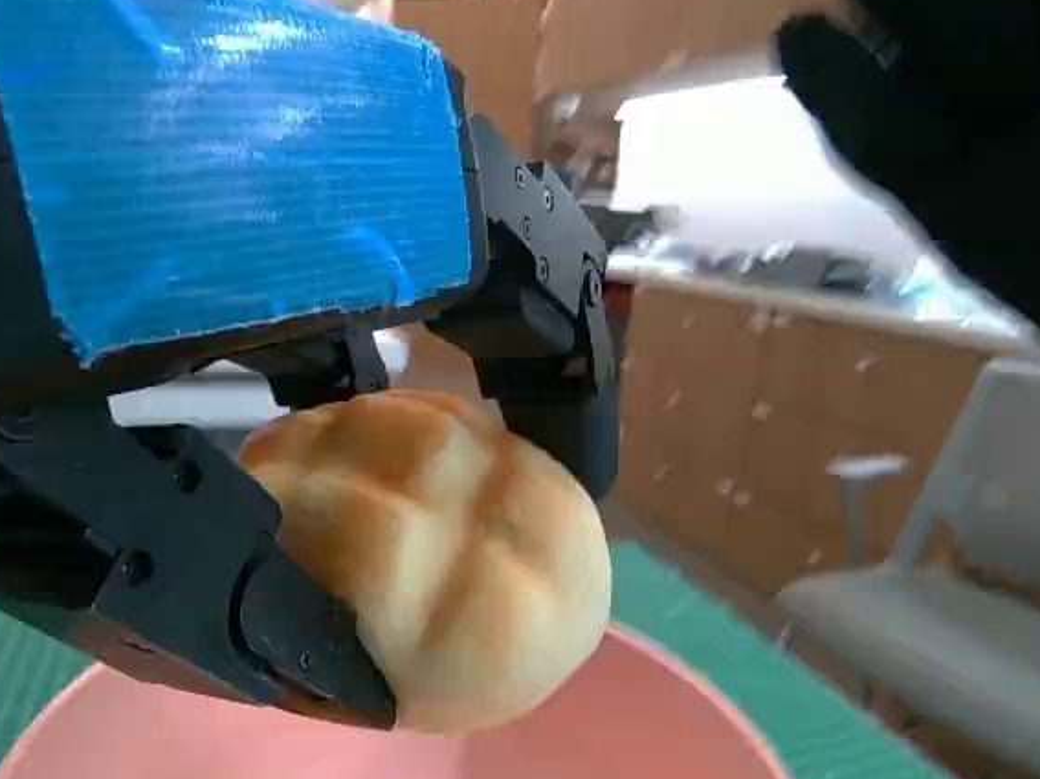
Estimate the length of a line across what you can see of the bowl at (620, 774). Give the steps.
Actual size: about 19.8 cm
Edges: (17, 741), (767, 741)
Size in pixels = 767 - 17 = 750 px
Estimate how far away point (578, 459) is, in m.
0.152
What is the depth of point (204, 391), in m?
0.998
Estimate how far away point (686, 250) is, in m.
2.753
